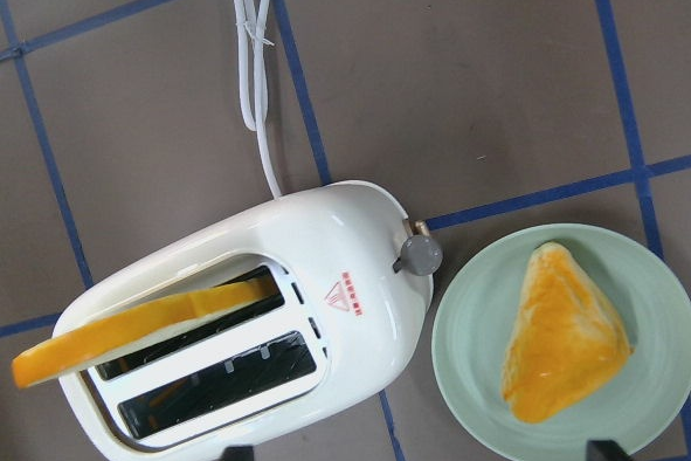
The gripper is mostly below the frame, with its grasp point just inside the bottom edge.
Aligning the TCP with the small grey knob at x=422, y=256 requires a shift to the right.
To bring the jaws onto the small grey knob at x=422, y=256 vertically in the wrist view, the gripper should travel 0.041 meters up.
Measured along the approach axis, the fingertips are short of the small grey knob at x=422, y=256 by 0.158 meters.
